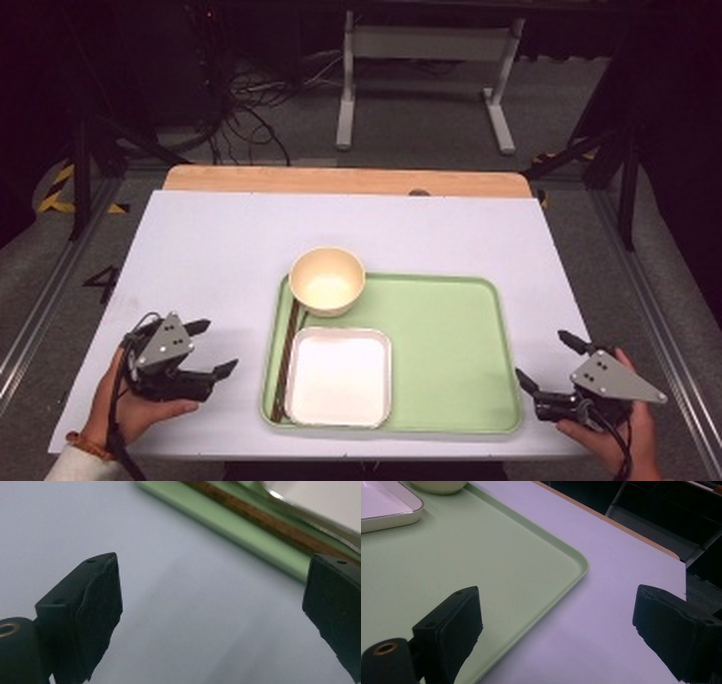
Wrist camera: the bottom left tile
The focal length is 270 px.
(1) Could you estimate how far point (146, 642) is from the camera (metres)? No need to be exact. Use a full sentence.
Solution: The depth of point (146, 642) is 0.16 metres.
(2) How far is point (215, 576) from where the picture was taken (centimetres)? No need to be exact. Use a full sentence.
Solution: From the viewpoint of this photo, point (215, 576) is 18 centimetres away.
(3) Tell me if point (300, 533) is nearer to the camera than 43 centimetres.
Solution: yes
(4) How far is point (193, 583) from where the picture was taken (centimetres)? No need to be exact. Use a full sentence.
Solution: The distance between the lens and point (193, 583) is 18 centimetres.
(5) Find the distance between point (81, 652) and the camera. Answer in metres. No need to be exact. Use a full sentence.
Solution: The distance from the camera to point (81, 652) is 0.08 metres.
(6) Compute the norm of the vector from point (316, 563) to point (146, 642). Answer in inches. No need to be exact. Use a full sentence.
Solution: The estimated distance from point (146, 642) to point (316, 563) is 4 inches.
